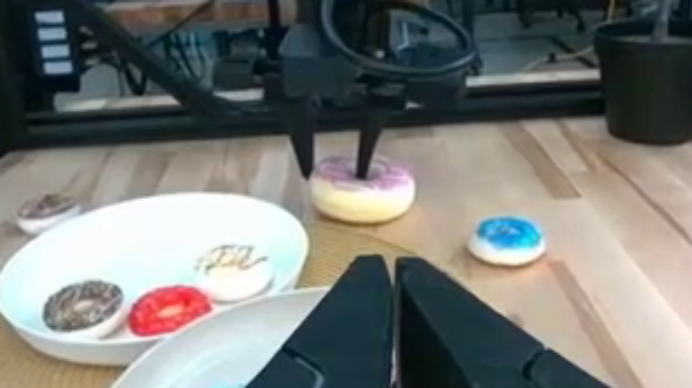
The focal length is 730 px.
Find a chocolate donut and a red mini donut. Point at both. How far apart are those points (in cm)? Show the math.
Chocolate donut: at (81, 308), depth ~ 41.9 cm
Red mini donut: at (170, 306), depth ~ 40.8 cm
Difference across the image ~ 5.4 cm
Depth difference = 41.9 - 40.8 = 1.1 cm
Total distance = sqrt(difference across the image**2 + depth difference**2) = sqrt(5.4**2 + 1.1**2) = 5.5 cm
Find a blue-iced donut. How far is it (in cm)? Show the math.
Location: (507, 241)
Edge pixels: (472, 240), (543, 240)
Apparent size = 543 - 472 = 71 px
Actual size ~ 4.6 cm
Distance = focal length * actual size / apparent size = 730 * 4.6 / 71 = 47.3 cm
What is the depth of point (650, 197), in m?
0.562
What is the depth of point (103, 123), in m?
0.784
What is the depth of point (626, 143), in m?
0.671
